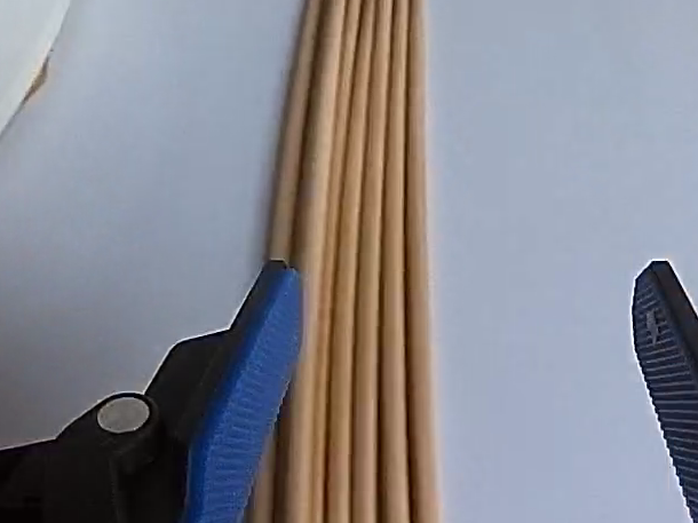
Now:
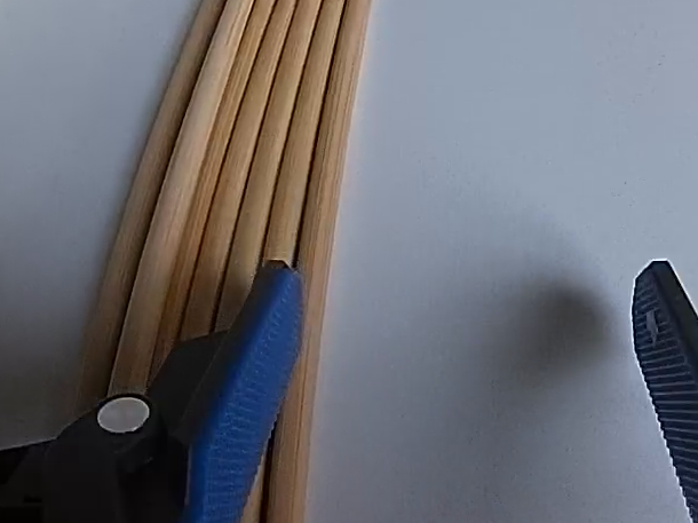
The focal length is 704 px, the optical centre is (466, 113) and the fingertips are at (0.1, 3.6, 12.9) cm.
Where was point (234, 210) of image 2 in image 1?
[353, 257]
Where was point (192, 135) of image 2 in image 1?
[314, 195]
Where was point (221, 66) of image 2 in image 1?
[324, 134]
